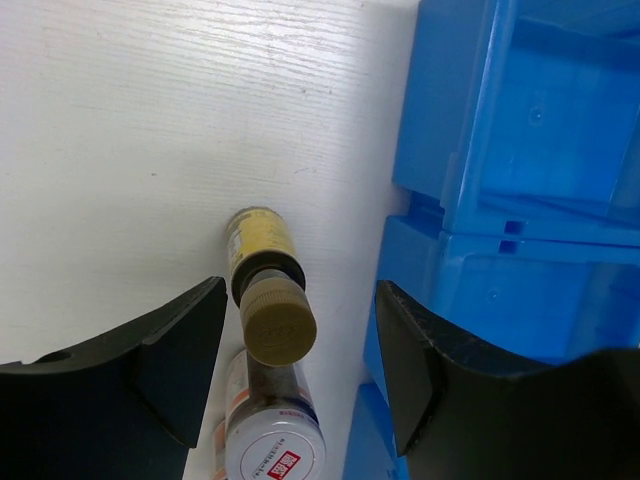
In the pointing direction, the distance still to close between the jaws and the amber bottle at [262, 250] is 3.6 centimetres.
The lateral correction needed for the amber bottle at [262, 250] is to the left.
